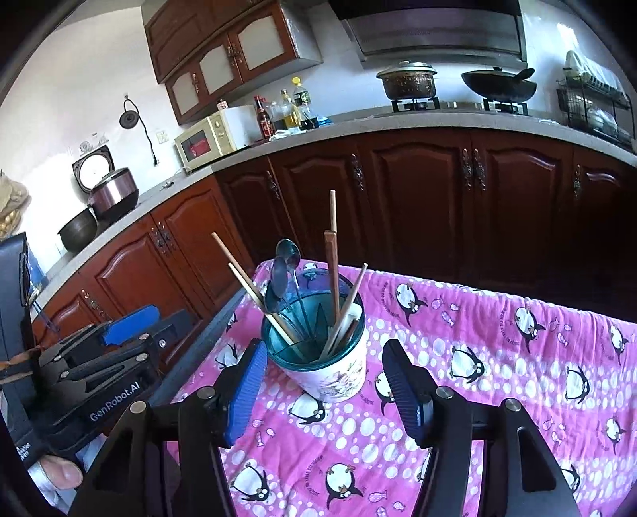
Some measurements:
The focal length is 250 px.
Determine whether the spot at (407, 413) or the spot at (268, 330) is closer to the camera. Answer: The spot at (407, 413).
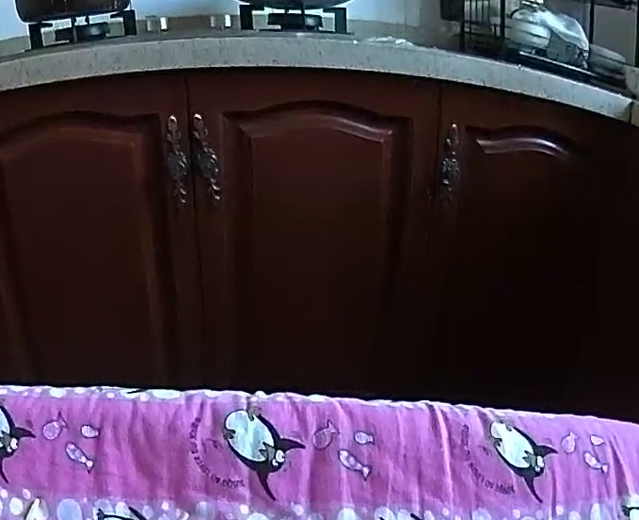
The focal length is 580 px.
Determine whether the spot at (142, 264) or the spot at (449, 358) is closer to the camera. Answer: The spot at (142, 264).
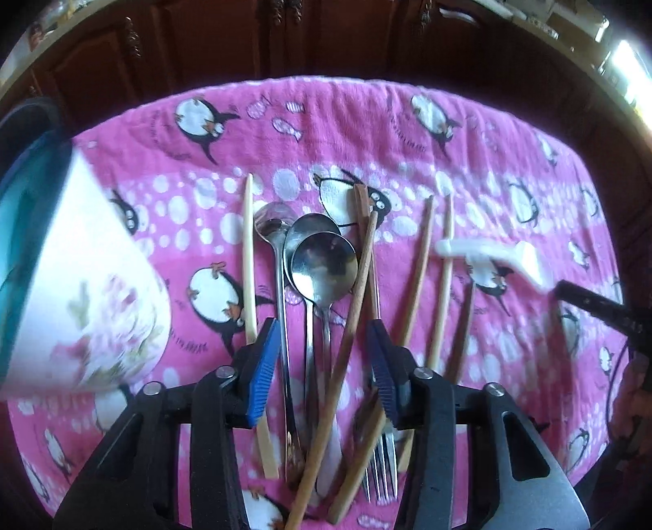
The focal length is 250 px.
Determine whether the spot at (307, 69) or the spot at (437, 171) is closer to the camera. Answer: The spot at (437, 171).
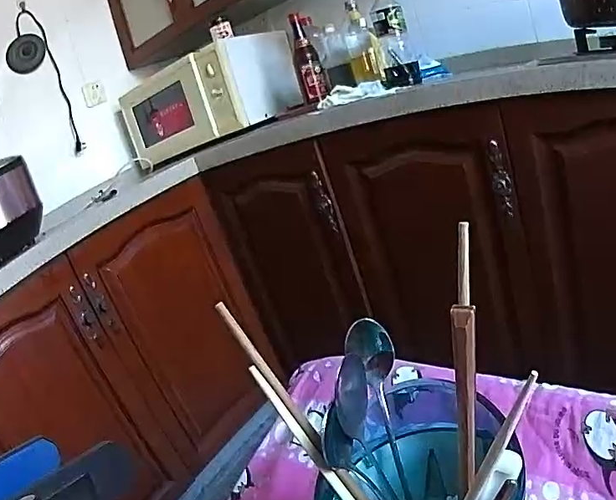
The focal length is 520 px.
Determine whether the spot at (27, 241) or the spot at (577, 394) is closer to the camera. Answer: The spot at (577, 394).
